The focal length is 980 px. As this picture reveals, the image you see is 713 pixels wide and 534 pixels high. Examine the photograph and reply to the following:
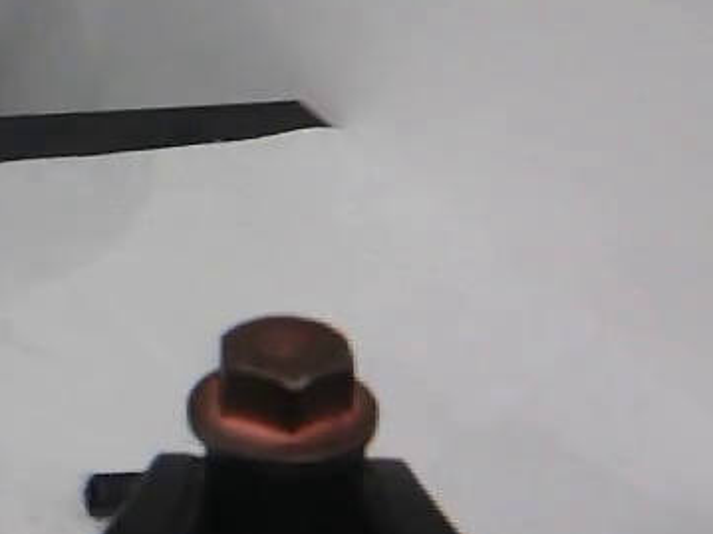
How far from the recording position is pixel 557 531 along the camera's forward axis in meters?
0.55

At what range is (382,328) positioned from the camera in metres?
0.64

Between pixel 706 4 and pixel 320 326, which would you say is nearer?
pixel 320 326

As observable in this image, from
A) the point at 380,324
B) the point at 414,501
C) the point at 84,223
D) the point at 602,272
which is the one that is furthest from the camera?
the point at 602,272

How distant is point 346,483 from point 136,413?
0.38 m

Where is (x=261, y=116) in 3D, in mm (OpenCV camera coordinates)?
(-80, -127, 821)

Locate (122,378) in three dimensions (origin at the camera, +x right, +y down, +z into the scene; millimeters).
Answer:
(-117, 56, 481)

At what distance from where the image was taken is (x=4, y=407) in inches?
16.88

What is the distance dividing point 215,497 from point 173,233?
0.52 metres

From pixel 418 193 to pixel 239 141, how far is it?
16.9cm

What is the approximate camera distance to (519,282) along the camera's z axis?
790 mm

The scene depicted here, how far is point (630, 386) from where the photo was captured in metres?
0.74

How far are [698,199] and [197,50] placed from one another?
48.9 centimetres

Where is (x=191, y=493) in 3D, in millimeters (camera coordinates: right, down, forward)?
(-17, 24, 103)

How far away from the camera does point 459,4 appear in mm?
785

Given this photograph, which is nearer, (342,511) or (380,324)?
(342,511)

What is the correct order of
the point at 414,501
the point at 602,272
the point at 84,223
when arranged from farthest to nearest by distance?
the point at 602,272 > the point at 84,223 > the point at 414,501

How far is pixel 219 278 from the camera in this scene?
593 mm

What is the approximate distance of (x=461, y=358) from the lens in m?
0.66

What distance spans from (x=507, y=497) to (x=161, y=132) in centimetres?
35.7

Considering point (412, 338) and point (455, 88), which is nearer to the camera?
point (412, 338)

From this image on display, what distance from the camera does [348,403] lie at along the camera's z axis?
0.344 feet

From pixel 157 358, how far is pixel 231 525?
0.41 m
